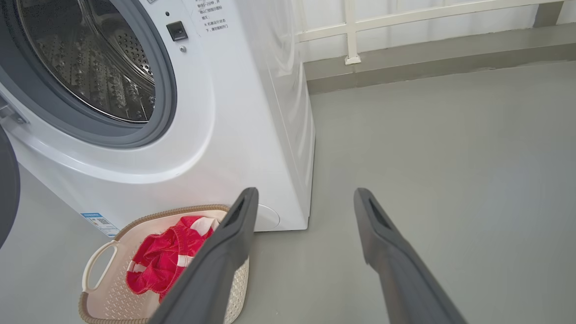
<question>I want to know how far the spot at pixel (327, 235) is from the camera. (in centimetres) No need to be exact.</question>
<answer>approx. 56 cm</answer>
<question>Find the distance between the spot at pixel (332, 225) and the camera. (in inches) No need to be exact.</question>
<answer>approx. 23 in</answer>
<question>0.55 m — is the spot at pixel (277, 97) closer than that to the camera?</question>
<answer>yes</answer>
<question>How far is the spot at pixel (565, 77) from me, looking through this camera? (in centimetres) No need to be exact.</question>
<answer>approx. 74 cm</answer>
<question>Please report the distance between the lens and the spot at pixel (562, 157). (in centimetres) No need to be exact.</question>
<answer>approx. 54 cm</answer>
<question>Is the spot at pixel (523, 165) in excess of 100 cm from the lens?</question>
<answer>no</answer>
